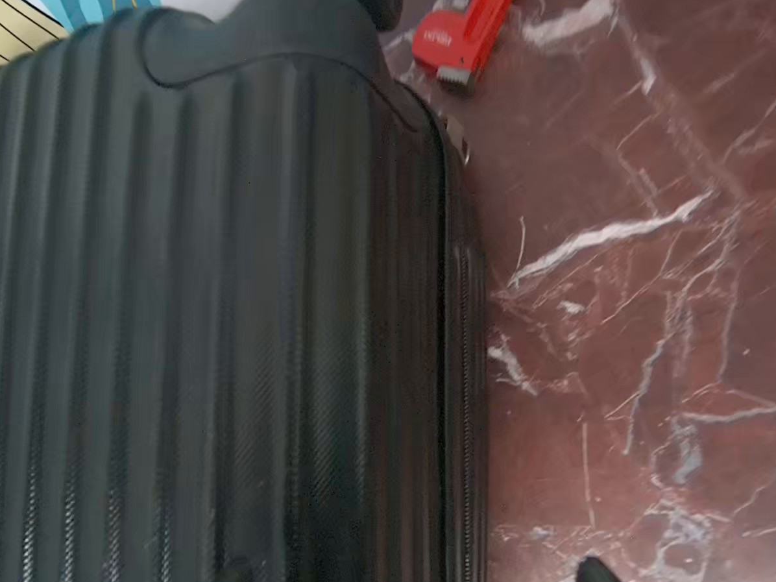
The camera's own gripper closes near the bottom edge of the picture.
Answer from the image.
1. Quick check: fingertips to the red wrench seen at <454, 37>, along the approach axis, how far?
0.229 meters
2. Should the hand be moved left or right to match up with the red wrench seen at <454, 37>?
right
